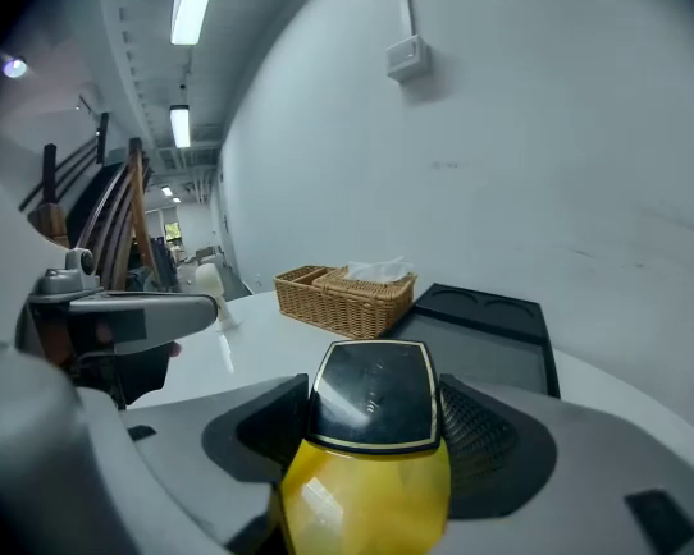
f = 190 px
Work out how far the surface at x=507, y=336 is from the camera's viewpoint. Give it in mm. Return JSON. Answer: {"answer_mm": 206}
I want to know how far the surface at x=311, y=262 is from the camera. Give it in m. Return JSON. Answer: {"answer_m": 0.877}
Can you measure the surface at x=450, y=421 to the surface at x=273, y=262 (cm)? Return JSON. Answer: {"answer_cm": 144.5}
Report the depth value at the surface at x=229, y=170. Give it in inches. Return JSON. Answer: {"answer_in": 87.0}
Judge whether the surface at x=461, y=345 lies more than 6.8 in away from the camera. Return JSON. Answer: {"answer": true}
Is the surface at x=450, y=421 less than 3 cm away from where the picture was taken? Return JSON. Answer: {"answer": false}
